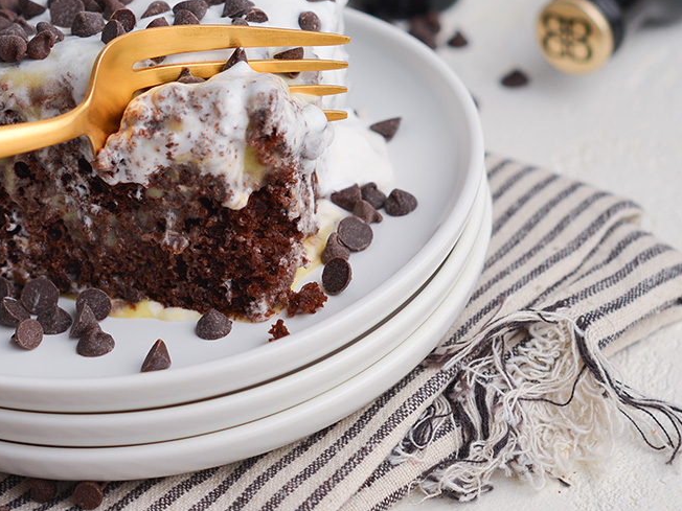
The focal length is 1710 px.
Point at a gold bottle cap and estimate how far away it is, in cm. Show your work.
Pixel: (573, 35)
Opposite edges: (551, 3), (597, 67)
Span in the image = √((597 − 551)² + (67 − 3)²) = 79 px
Real span ≈ 2.4 cm
Distance from the camera = focal length × real span / span in the image = 1710 × 2.4 / 79 = 51.9 cm
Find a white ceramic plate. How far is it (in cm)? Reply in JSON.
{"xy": [200, 362], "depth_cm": 37.9}
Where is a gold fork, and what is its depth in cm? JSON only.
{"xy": [16, 136], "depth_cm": 36.8}
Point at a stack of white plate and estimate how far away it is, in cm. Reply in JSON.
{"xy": [201, 377], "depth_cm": 36.4}
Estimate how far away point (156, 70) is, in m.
0.388
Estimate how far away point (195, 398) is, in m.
0.369
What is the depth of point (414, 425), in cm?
39.3
